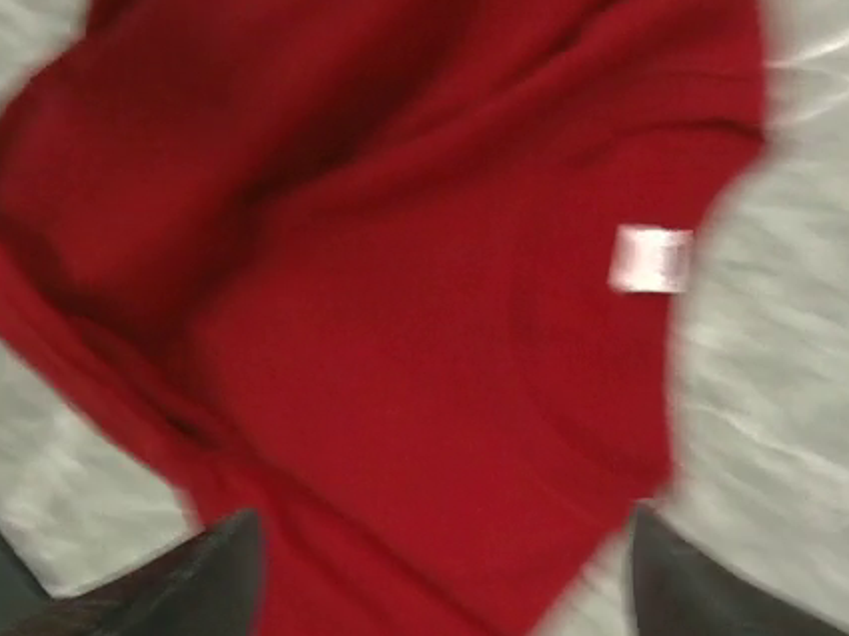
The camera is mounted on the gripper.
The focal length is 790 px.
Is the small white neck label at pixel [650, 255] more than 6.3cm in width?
No
